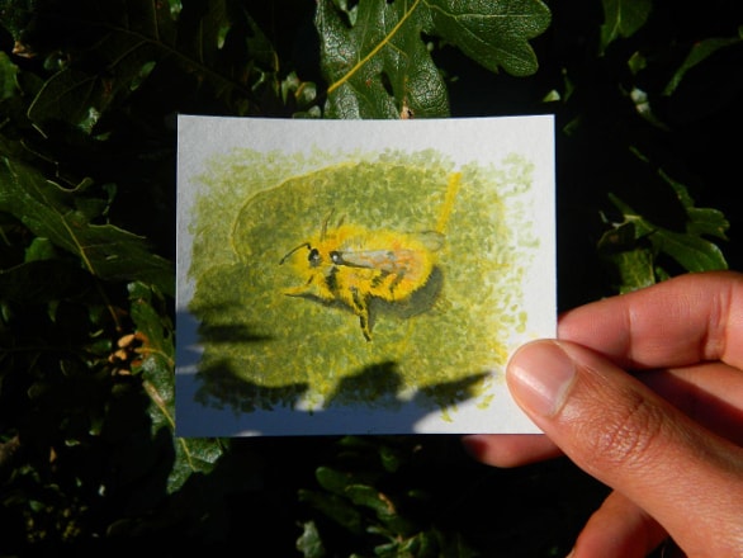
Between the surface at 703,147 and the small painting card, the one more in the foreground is the small painting card.
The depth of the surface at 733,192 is 34 centimetres.
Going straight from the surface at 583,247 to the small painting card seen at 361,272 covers 7 centimetres.
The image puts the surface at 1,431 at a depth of 32 centimetres.
